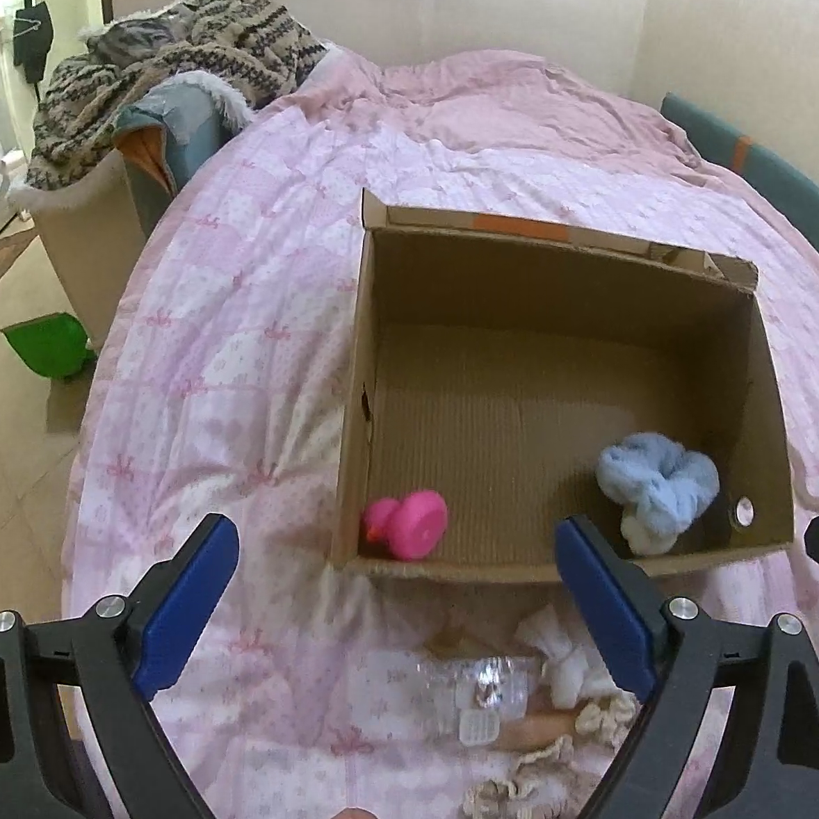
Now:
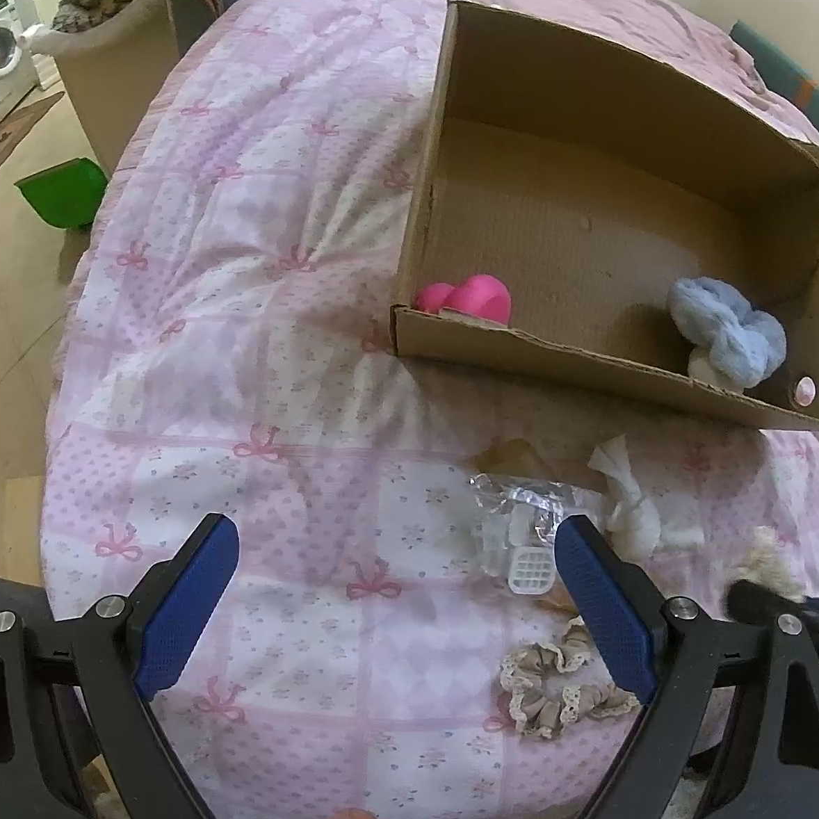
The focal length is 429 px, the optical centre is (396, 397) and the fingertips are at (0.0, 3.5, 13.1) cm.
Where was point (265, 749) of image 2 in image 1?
out of view
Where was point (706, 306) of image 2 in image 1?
[628, 476]
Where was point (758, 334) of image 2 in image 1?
[687, 480]
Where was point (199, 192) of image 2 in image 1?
[171, 406]
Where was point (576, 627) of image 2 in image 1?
[525, 763]
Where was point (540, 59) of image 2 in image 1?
[456, 270]
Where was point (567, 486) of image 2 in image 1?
[502, 658]
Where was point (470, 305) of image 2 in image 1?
[407, 527]
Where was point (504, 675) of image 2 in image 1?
[467, 804]
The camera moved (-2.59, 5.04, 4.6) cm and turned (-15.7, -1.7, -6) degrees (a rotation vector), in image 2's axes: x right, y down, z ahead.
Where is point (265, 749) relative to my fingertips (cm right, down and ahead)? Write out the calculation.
Same point in image 1: out of view, so can't triangulate
Estimated depth: about 13.3 cm
Right of the camera: about -5.7 cm
Down from the camera: about 15.3 cm
Offset = (right, down, depth) - fingertips = (-5.7, 15.3, 13.3) - (0.0, 3.5, 13.1) = (-5.7, 11.8, 0.2) cm
If I closed now, would that point be between the fingertips? no
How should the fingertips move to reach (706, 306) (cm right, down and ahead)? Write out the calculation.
Same point in image 1: (628, 476)
Lens distortion: too large to triangulate
Estimated depth: about 19.2 cm
Right of the camera: about 17.5 cm
Down from the camera: about -5.2 cm
Offset = (right, down, depth) - fingertips = (17.5, -5.2, 19.2) - (0.0, 3.5, 13.1) = (17.5, -8.7, 6.1) cm
If I closed now, would that point be between the fingertips? no
